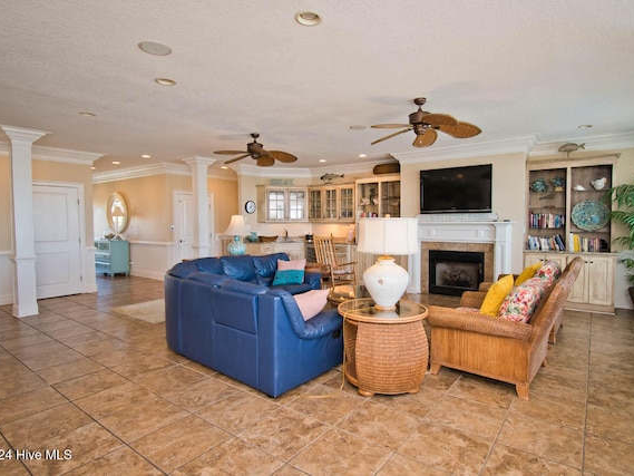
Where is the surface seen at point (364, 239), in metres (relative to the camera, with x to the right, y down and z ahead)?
(0.38, 0.01, 2.96)

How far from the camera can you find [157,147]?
654 cm

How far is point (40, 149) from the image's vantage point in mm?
6578

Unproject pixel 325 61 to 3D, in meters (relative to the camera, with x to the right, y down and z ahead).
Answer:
(0.07, -1.40, 3.02)

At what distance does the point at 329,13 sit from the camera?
2.32 m

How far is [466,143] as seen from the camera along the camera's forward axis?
5.89 m

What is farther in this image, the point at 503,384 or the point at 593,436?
the point at 503,384

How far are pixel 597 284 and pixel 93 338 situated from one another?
6.65 meters

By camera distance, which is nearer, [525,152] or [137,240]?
[525,152]

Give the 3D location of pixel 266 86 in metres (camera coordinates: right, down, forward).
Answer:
(-0.47, -1.42, 3.57)

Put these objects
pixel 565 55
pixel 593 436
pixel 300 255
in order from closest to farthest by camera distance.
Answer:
pixel 593 436
pixel 565 55
pixel 300 255

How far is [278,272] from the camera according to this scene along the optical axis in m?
5.47

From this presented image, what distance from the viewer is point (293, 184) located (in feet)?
29.1

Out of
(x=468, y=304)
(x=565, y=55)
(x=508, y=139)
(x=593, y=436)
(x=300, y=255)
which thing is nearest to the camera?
(x=593, y=436)

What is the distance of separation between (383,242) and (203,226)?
5.13m

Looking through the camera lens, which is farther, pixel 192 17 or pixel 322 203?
pixel 322 203

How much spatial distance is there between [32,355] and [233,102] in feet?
10.7

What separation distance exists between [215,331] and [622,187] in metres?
5.73

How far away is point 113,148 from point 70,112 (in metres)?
2.32

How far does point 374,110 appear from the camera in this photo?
169 inches

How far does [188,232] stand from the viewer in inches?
353

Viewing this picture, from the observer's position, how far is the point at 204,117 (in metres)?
4.63

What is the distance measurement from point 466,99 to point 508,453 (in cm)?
323
